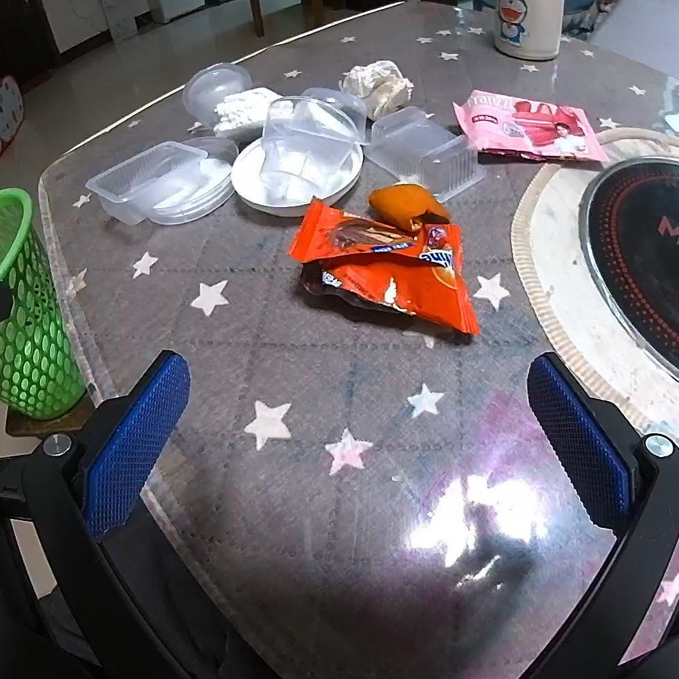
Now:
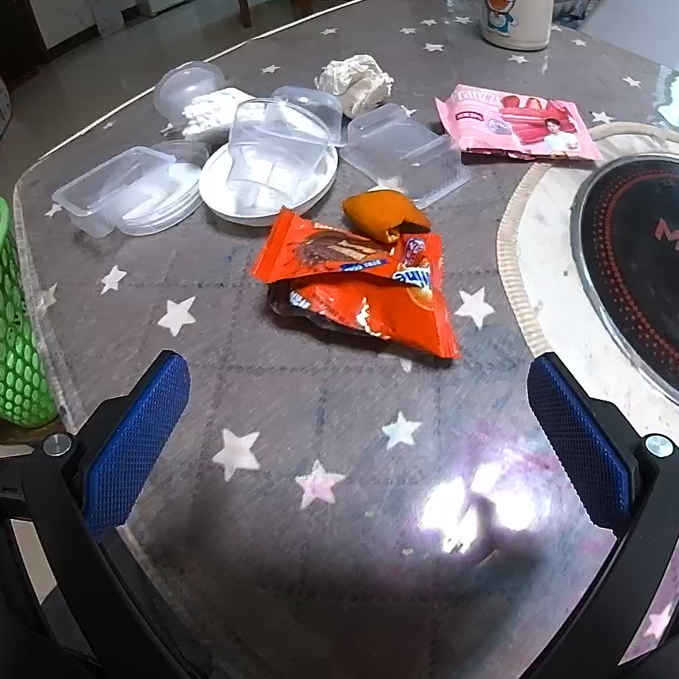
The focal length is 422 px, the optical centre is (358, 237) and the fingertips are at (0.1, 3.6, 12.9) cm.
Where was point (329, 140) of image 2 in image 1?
[355, 139]
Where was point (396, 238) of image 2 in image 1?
[419, 227]
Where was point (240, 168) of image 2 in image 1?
[273, 161]
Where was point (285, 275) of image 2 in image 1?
[319, 256]
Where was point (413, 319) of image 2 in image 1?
[437, 298]
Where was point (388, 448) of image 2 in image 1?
[414, 417]
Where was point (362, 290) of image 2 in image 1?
[390, 270]
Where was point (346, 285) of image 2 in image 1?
[375, 266]
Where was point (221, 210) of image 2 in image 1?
[254, 200]
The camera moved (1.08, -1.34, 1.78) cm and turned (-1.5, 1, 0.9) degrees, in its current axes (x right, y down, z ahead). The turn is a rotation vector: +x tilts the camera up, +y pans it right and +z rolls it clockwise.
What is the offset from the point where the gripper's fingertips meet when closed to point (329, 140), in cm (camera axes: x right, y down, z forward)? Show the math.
Same point in image 1: (355, 139)
Lens distortion: small
Corrected for the turn = (355, 139) rotated by (1.5, -1, -0.9) degrees = (346, 127)
Disparity in x = 346 − 329 = 17 px
Pixels from centre = 346 − 358 = -12 px
Depth = (focal length × move right − pixels from centre × move ahead) ÷ disparity = (422 × 1.08 − (-12) × 1.78) ÷ 17 = (455.76 − (-21.36)) ÷ 17 = 477.12 ÷ 17 = 28.1 cm
Right of the camera ≈ -2.0 cm
Down from the camera ≈ -6.6 cm
Offset = (right, down, depth) − fingertips = (-2.0, -6.6, 28.1) − (0.1, 3.6, 12.9) = (-2.1, -10.2, 15.2) cm
Between the fingers? no
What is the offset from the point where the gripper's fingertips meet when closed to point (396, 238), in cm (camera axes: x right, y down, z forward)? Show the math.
Same point in image 1: (419, 227)
Lens distortion: small
Corrected for the turn = (419, 227) rotated by (1.5, -1, -0.9) degrees = (411, 215)
Disparity in y = 215 − 238 = -23 px
Pixels from centre = 215 − 237 = -22 px
Depth = (focal length × move down − pixels from centre × move ahead) ÷ disparity = (422 × (-1.34) − (-22) × 1.78) ÷ (-23) = (-565.48 − (-39.16)) ÷ (-23) = -526.32 ÷ (-23) = 22.9 cm
Right of the camera = (x − centre x) × depth ÷ focal length = (396 − 358) × 22.9 ÷ 422 = 2.1 cm
Down from the camera = (y − centre y) × depth ÷ focal length = (238 − 237) × 22.9 ÷ 422 = 0.1 cm
Offset = (right, down, depth) − fingertips = (2.1, 0.1, 22.9) − (0.1, 3.6, 12.9) = (2.0, -3.5, 10.0) cm
Between the fingers? no
